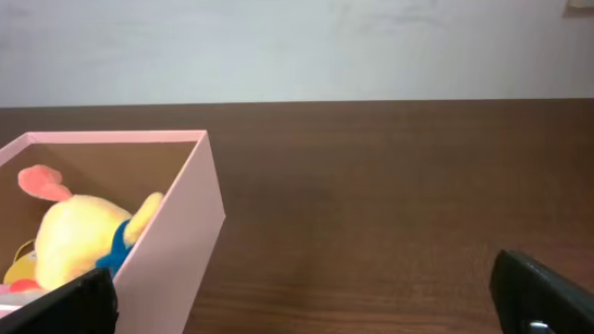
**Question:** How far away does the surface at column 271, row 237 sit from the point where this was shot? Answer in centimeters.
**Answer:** 34.6 cm

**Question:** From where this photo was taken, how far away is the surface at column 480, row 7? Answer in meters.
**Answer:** 0.512 m

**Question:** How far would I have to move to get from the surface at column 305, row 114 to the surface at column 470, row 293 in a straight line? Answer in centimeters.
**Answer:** 35.9 cm

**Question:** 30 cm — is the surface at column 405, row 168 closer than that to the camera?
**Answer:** no

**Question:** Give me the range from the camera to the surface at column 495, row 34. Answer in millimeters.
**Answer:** 530 mm

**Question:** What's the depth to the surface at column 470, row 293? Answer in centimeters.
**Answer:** 28.6 cm

